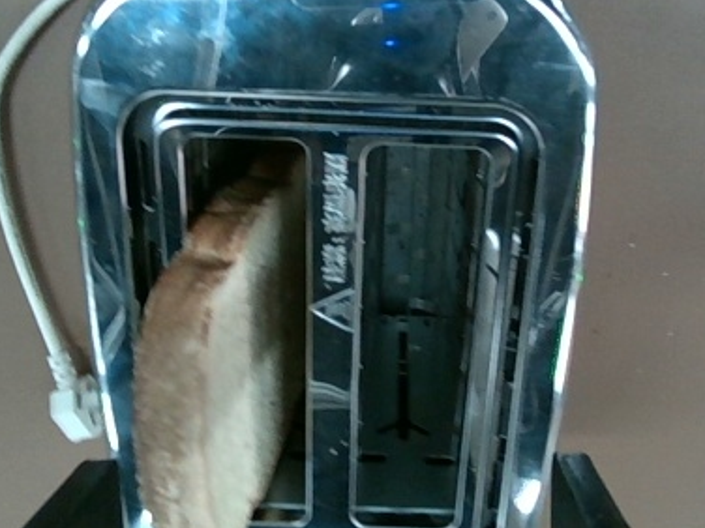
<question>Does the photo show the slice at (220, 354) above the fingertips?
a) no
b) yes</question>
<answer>b</answer>
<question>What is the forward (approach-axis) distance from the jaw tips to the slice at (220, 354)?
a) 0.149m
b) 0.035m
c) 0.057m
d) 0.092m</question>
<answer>b</answer>
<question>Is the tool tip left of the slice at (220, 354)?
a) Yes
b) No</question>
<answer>b</answer>
